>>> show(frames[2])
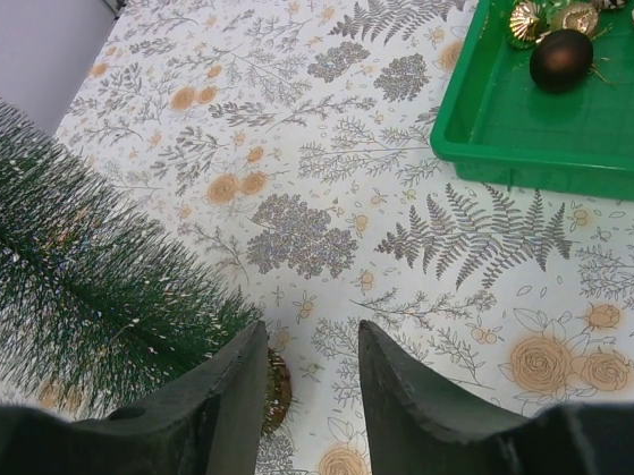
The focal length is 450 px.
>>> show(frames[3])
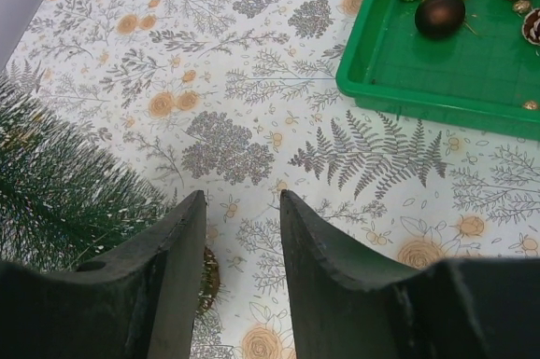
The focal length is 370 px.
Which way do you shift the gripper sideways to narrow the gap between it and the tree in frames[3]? Left
